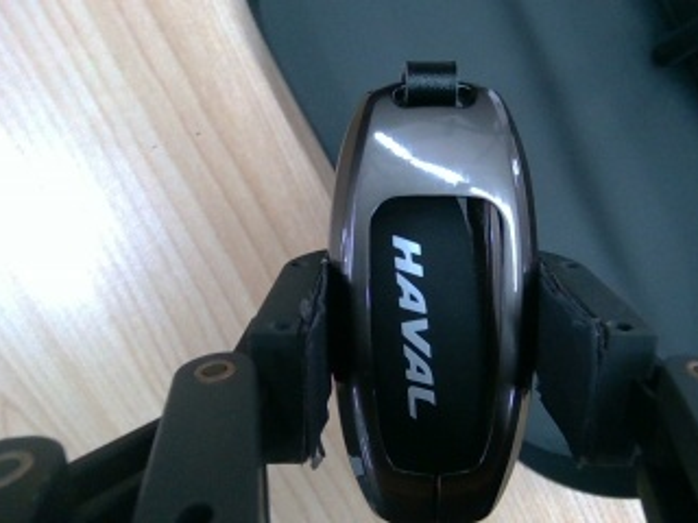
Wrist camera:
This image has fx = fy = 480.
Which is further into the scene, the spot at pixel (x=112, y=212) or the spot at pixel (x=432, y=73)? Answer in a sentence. Between the spot at pixel (x=112, y=212) and the spot at pixel (x=432, y=73), the one lying at greater depth is the spot at pixel (x=112, y=212).
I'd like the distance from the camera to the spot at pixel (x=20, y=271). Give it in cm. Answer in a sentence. The camera sees the spot at pixel (x=20, y=271) at a depth of 20.5 cm.
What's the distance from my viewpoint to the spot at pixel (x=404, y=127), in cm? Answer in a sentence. The distance between the lens and the spot at pixel (x=404, y=127) is 7.5 cm.
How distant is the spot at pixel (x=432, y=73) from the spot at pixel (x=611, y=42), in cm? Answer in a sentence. The actual distance between the spot at pixel (x=611, y=42) and the spot at pixel (x=432, y=73) is close to 15.8 cm.
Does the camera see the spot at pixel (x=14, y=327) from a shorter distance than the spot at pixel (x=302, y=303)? nope
